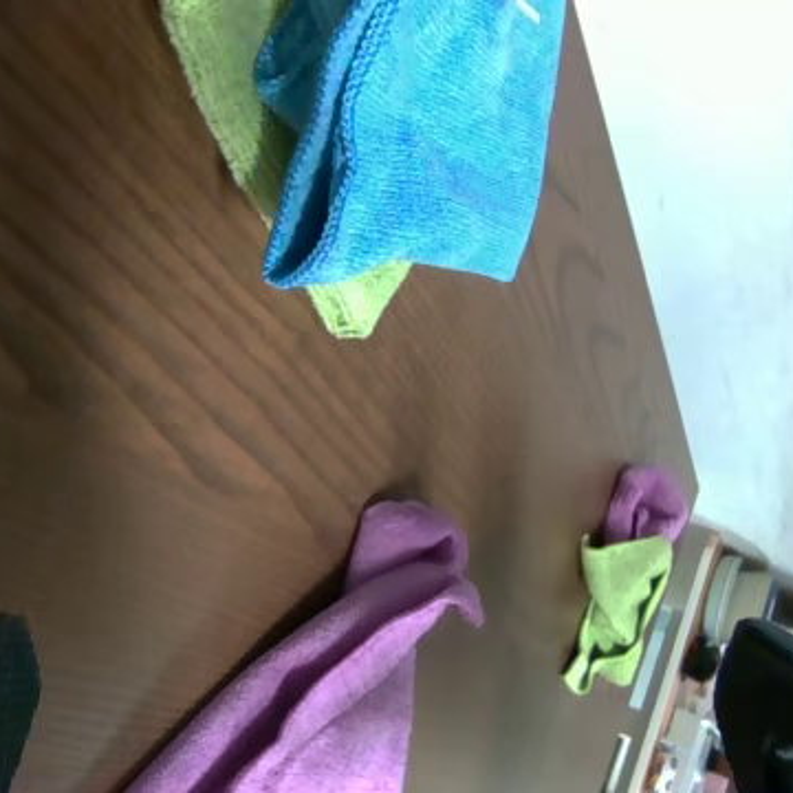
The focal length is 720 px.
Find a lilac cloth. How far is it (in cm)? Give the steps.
Pixel: (650, 509)
Edge pixels: (646, 468), (646, 536)
Apparent size = 536 − 468 = 68 px
Physical size ≈ 7.1 cm
Depth = focal length × physical size / apparent size = 720 × 7.1 / 68 = 75.2 cm
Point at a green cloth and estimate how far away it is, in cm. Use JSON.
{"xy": [631, 565], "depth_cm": 69.9}
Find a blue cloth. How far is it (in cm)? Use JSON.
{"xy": [404, 80], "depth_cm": 20.3}
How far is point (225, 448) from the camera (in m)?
0.275
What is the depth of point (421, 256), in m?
0.242
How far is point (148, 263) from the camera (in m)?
0.229
